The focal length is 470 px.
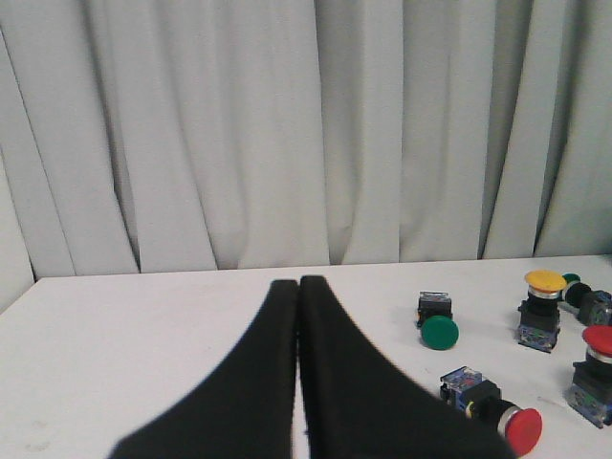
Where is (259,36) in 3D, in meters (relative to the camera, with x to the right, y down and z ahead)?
(-0.058, -0.213, 0.586)

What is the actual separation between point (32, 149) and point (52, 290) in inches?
7.85

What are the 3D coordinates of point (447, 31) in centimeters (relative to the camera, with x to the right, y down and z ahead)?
(17.5, -22.0, 58.6)

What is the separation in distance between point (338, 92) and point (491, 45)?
19.7cm

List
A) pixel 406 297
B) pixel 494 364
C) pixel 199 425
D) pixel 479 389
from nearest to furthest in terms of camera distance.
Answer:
pixel 199 425 → pixel 479 389 → pixel 494 364 → pixel 406 297

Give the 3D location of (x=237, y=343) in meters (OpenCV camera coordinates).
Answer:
(-0.013, 0.026, 0.089)

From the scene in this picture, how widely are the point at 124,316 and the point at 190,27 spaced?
1.218 feet

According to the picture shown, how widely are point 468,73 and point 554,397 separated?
1.250 feet

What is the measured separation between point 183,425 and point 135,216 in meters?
0.651

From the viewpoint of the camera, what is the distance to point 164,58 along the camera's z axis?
0.592 m

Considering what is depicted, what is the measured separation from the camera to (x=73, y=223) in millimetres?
668

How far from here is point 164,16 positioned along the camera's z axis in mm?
577

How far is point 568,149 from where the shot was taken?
0.649 metres

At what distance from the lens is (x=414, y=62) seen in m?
0.603

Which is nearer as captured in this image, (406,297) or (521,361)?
(521,361)

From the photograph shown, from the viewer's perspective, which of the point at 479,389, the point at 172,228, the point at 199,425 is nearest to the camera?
the point at 199,425

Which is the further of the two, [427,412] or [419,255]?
[419,255]

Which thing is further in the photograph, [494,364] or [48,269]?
[48,269]

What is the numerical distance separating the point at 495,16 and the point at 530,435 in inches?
18.61

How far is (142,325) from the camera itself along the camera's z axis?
0.575 m

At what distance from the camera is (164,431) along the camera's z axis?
2.38 inches

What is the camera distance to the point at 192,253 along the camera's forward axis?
69.2cm

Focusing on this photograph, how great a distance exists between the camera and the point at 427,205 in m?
0.674
